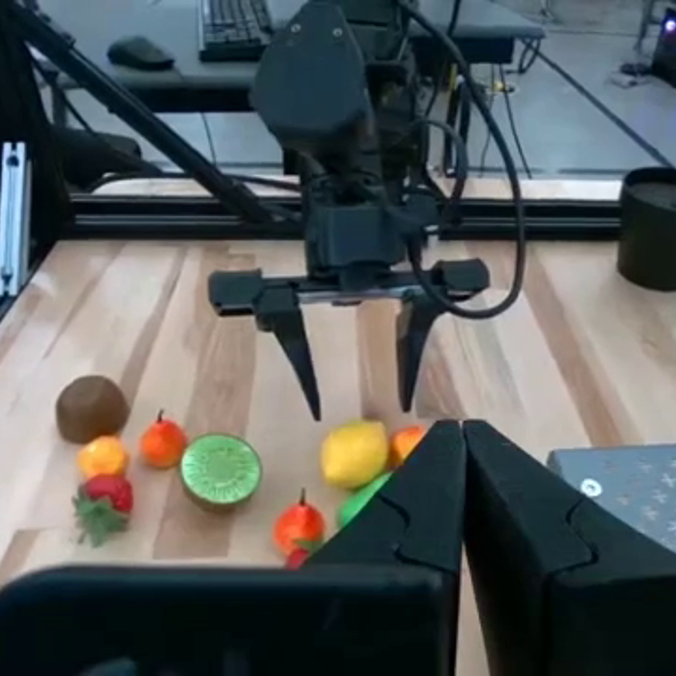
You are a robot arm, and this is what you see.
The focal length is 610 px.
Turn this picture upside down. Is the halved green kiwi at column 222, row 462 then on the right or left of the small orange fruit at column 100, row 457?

left

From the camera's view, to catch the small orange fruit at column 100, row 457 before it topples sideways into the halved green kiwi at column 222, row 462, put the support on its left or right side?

right

